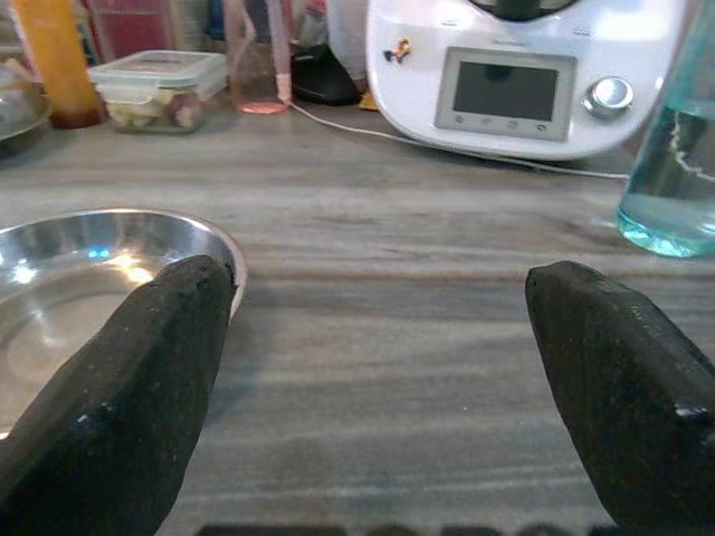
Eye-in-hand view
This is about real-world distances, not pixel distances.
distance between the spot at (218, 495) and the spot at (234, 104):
486 mm
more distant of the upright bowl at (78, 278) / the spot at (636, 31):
The spot at (636, 31)
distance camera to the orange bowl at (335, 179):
No orange bowl in view
